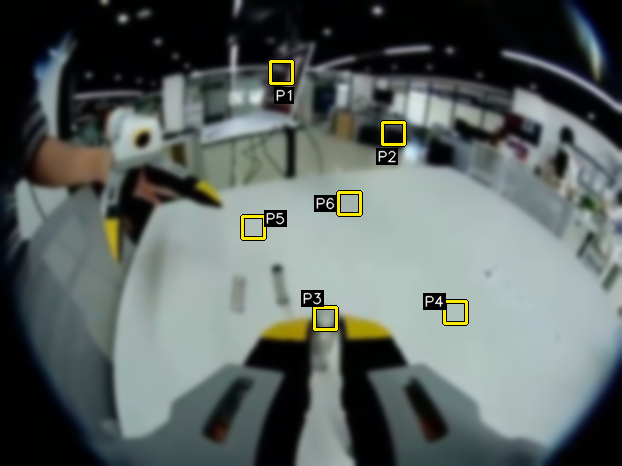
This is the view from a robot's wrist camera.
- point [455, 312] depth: 8.4 inches
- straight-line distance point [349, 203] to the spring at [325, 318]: 13.9 inches
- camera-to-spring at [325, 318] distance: 4.8 inches
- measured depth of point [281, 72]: 21.3 inches
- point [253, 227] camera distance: 14.3 inches
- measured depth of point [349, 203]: 17.7 inches
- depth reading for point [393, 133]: 171.9 inches
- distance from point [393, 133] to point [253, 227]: 197.9 inches
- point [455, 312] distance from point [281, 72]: 31.0 inches
